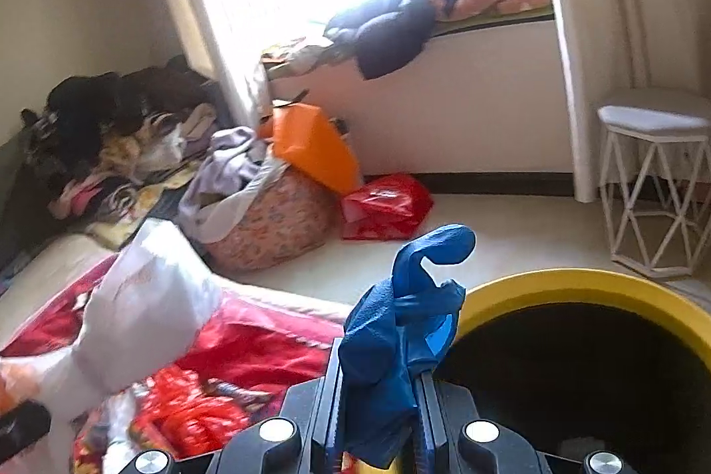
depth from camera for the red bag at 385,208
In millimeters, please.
The red bag at 385,208 sits about 1540 millimeters away.
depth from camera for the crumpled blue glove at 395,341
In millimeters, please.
The crumpled blue glove at 395,341 sits about 103 millimeters away.
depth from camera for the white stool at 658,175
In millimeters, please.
The white stool at 658,175 sits about 1067 millimeters away.
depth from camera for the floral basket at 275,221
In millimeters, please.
The floral basket at 275,221 sits about 1538 millimeters away.
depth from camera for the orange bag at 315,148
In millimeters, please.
The orange bag at 315,148 sits about 1548 millimeters away.
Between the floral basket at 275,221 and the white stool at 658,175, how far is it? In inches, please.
54.3 inches or so.
